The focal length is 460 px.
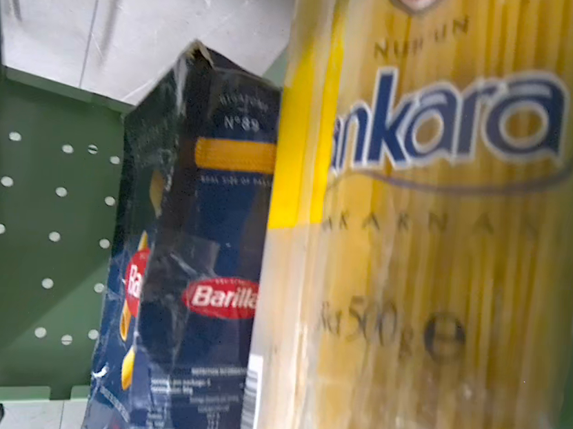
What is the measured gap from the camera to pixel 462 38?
4.11 inches

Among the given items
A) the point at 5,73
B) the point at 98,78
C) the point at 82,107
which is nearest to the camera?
the point at 5,73

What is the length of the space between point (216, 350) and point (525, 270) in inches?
5.53

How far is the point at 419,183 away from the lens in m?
0.106

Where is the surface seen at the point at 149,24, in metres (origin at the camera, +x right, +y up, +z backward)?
(-0.127, 0.171, -0.497)

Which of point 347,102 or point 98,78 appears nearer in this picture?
point 347,102

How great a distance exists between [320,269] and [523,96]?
2.84 inches

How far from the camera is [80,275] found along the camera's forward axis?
34.3cm

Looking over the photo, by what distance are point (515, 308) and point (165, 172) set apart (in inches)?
6.77

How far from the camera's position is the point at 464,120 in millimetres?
99

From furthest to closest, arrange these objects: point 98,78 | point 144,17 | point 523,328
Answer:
point 98,78 → point 144,17 → point 523,328

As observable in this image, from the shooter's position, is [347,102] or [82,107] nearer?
[347,102]

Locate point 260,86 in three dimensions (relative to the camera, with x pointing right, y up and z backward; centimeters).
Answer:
(-1.0, 5.5, -22.6)

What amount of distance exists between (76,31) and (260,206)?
40.7cm

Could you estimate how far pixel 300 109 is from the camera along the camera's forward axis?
18.6 centimetres

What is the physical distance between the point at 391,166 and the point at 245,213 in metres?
0.105

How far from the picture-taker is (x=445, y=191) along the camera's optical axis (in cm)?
10.0

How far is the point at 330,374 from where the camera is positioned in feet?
0.394

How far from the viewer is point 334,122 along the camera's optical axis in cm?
14.7

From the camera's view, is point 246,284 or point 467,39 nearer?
point 467,39

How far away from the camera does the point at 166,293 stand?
0.199 meters

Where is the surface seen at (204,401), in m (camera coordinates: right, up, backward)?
(-0.032, -0.072, -0.191)

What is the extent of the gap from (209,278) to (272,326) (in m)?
0.044
